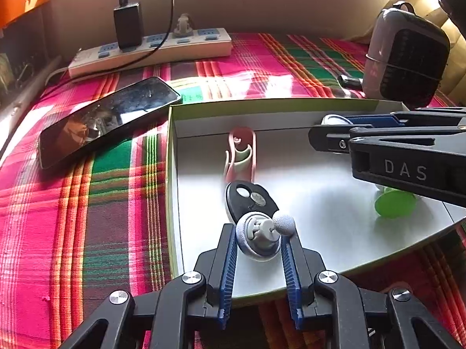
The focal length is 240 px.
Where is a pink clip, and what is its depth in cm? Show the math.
Position in the image: (241, 155)
Edge pixels: (226, 155), (255, 155)
Apparent size = 255 − 226 = 29 px
Physical size ≈ 2.1 cm
Distance = focal length × physical size / apparent size = 240 × 2.1 / 29 = 17.4 cm
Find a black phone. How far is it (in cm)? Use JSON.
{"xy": [110, 117], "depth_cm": 20.3}
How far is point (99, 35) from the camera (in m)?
0.370
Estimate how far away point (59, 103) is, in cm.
23.6
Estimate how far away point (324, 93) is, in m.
0.286
